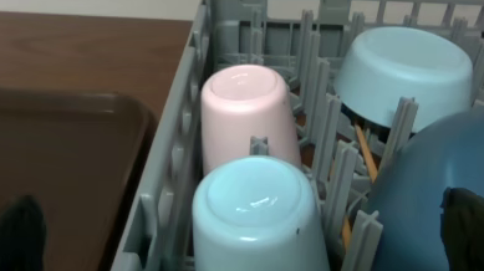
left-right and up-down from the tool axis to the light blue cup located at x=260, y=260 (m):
right 0.011, then down 0.065
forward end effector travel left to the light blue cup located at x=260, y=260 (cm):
4.7
